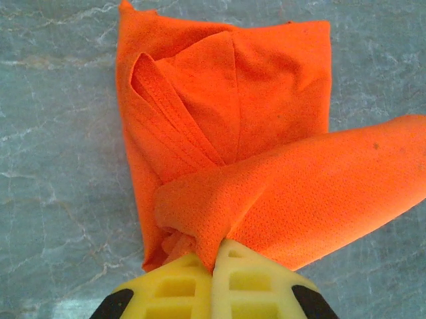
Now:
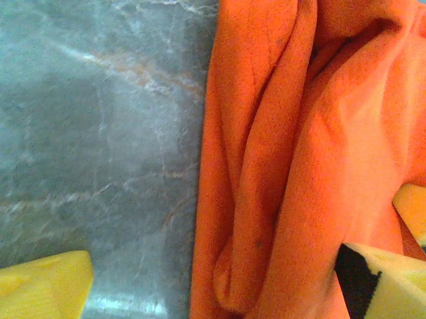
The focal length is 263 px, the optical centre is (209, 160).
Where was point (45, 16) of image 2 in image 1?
out of view
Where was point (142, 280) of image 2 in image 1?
[82, 170]
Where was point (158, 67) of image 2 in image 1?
[52, 57]
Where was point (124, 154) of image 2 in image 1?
[48, 104]
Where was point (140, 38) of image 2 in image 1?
[37, 46]
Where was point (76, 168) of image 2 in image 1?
[26, 115]
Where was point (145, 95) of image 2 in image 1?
[49, 72]
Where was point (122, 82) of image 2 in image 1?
[35, 69]
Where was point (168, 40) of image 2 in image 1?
[52, 42]
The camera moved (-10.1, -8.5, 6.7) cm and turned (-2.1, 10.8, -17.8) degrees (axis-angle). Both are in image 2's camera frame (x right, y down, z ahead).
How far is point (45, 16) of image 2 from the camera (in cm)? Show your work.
In image 1: out of view, so can't triangulate
Estimated depth ≈ 8.0 cm
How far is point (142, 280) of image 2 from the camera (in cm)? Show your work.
In image 1: (82, 170)
Lens distortion: small
Corrected for the turn = (82, 170) rotated by (2.1, -10.8, 17.8) degrees = (19, 109)
Disparity in y = 109 - 280 = -171 px
Pixels from centre = 109 - 160 = -51 px
Depth = (focal length · move down - pixels from centre · move ahead) / disparity = (263 · (-8.5) - (-51) · 6.7) / (-171) = (-2235.5 - (-341.7)) / (-171) = -1893.8 / (-171) = 11.1 cm
